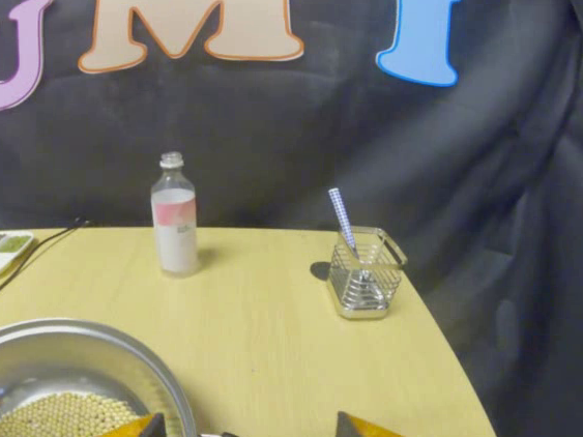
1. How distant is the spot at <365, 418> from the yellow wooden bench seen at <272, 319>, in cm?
Estimated: 18.2 cm.
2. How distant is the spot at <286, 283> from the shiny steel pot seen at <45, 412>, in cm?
Estimated: 36.9 cm.
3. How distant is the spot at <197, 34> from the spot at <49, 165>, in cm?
Estimated: 40.6 cm.
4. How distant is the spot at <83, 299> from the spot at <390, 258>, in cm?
Estimated: 41.7 cm.
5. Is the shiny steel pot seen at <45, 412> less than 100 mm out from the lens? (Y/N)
N.
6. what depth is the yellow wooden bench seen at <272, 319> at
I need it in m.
Approximately 0.396 m.
